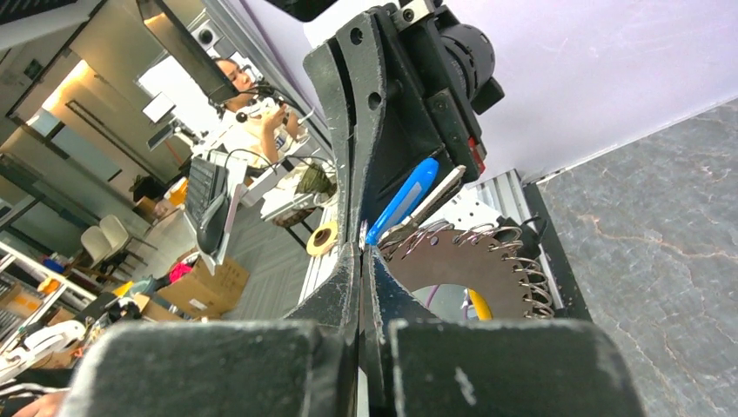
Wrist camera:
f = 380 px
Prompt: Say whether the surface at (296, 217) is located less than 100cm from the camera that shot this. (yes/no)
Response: No

